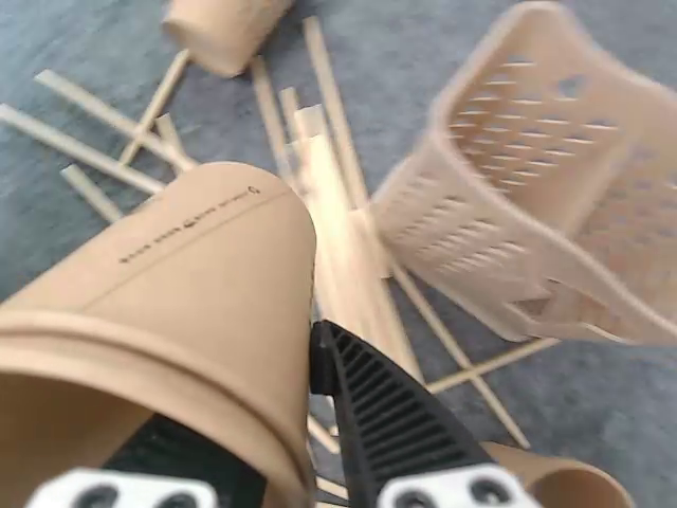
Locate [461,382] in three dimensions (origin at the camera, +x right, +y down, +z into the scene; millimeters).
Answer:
(74, 85, 316)

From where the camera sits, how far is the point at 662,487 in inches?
12.75

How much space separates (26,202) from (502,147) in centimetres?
28.8

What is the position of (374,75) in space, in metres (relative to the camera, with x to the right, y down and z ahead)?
(0.018, -0.128, 0.342)

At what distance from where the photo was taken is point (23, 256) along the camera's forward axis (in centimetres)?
29.2

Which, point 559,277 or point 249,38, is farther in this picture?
point 249,38

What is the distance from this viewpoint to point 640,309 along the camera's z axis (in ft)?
0.585

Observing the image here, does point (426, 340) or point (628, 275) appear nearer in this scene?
point (628, 275)

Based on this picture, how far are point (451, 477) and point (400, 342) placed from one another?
0.235 meters

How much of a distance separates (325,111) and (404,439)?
0.278 meters

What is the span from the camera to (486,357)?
0.321 m

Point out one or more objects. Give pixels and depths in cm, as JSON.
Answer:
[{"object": "basket", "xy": [530, 159], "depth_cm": 25.9}]

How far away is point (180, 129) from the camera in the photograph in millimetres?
316

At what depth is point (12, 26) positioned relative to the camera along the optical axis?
0.312 metres

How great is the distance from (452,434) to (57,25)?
14.24 inches

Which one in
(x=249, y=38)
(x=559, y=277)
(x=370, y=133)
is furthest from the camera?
(x=370, y=133)

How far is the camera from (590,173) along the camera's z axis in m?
0.239

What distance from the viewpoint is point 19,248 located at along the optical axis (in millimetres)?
292
